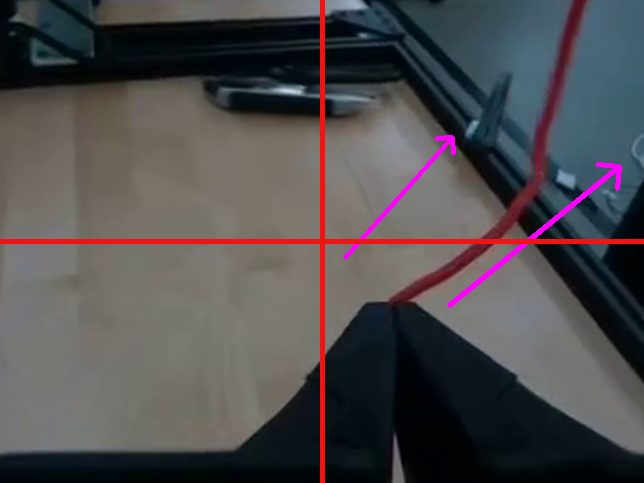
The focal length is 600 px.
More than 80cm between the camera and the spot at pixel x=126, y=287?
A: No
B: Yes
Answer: A
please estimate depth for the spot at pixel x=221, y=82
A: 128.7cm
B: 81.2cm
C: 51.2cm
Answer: C
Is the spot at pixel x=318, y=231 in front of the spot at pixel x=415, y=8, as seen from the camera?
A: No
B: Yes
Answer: B
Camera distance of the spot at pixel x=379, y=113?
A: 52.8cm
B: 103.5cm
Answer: A
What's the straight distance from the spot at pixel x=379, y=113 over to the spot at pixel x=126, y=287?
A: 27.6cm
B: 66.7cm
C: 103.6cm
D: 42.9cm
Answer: A
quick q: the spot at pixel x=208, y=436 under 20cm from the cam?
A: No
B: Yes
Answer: A
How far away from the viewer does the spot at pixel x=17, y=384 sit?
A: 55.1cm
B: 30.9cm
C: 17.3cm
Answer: B
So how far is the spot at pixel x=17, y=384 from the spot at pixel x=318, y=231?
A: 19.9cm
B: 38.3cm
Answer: A
